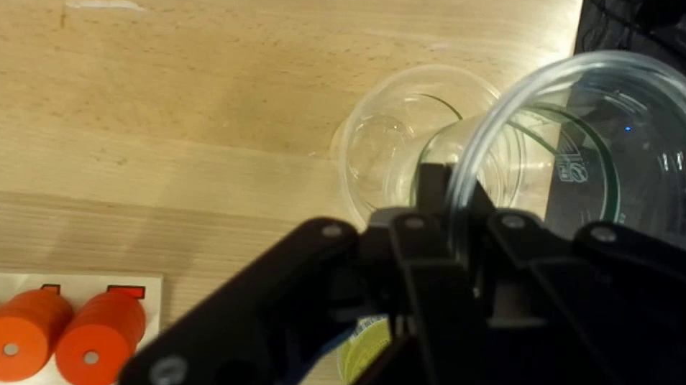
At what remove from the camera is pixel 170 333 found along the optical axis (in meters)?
0.09

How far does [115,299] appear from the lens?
0.34 m

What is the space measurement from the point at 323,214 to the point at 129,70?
0.16 metres

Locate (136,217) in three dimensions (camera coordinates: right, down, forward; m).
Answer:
(-0.136, 0.017, 0.352)

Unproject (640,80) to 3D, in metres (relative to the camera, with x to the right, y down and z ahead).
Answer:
(0.097, -0.036, 0.168)

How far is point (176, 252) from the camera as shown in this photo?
0.36 meters

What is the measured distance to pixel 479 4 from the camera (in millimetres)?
371

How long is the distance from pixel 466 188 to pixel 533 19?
0.28 metres

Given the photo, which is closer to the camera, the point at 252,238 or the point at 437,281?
the point at 437,281

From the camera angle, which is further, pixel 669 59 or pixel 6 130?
pixel 669 59

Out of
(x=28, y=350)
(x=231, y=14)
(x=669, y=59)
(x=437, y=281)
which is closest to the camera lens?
(x=437, y=281)

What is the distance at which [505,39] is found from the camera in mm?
375

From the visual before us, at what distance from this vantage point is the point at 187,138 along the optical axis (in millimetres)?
352

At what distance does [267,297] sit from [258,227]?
269mm

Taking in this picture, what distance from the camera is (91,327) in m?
0.31

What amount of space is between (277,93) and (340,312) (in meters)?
0.26

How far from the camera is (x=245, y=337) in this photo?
0.09m

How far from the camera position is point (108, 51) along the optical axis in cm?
34.0

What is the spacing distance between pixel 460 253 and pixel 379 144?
0.23 m

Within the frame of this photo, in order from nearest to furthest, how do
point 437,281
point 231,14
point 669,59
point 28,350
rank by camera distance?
point 437,281
point 28,350
point 231,14
point 669,59

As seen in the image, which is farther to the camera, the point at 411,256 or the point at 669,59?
the point at 669,59

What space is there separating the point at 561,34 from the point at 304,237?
33.7 centimetres

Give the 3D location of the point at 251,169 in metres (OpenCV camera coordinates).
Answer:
(-0.062, -0.016, 0.359)
